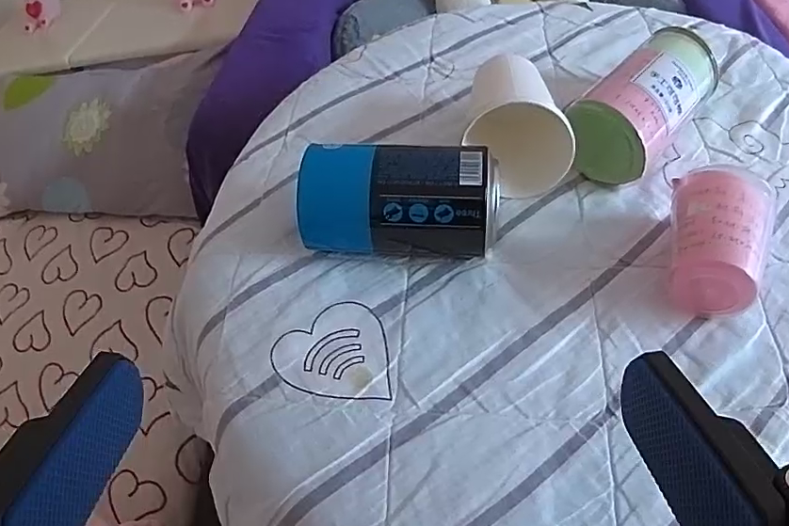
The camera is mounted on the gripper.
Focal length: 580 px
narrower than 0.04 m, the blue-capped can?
nope
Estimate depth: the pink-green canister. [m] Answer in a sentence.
The pink-green canister appears at a camera distance of 0.34 m.
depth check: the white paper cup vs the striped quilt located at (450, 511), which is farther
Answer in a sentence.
Out of the white paper cup and the striped quilt, the one further from the camera is the white paper cup.
